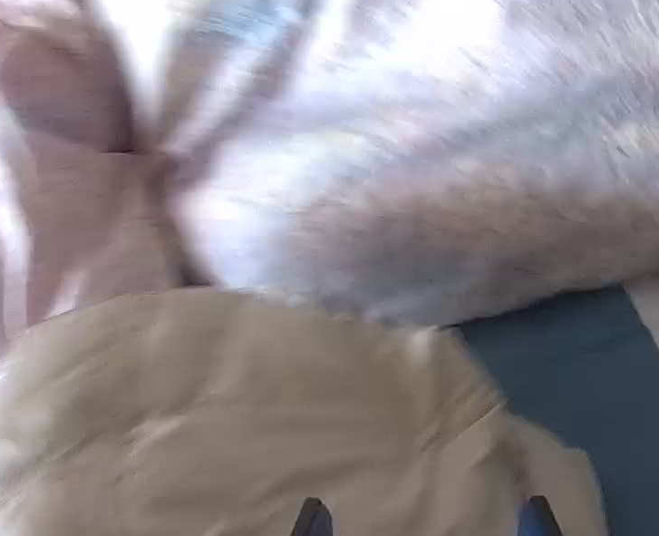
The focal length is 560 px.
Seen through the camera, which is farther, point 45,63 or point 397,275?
point 45,63

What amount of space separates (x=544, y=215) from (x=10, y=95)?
313 mm

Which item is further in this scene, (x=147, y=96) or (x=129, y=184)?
(x=129, y=184)

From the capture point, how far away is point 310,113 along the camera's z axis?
275 mm

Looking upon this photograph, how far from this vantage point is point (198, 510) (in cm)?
12.8

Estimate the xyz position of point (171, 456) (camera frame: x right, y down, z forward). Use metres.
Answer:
(-0.044, 0.048, 0.139)

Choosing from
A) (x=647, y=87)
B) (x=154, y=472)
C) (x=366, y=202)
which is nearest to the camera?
(x=154, y=472)

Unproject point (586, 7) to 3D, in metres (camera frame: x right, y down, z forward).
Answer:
(0.098, -0.113, 0.195)

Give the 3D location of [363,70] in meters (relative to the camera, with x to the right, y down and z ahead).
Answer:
(0.014, -0.097, 0.260)

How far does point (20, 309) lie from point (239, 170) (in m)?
0.170

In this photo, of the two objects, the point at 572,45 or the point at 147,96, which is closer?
the point at 572,45

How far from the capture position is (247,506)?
128 millimetres

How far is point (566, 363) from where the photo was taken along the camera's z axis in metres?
0.242

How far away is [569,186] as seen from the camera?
227mm

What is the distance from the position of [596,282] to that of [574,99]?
0.096 meters

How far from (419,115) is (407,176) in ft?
0.093

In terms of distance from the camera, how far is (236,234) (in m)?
0.301

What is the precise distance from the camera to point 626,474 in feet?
0.610

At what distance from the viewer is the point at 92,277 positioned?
12.48 inches

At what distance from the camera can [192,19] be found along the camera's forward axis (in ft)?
0.853

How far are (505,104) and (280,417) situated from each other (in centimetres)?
15.9

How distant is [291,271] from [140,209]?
0.117 m

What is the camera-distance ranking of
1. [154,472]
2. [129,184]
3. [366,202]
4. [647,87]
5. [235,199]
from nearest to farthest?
[154,472], [647,87], [366,202], [235,199], [129,184]
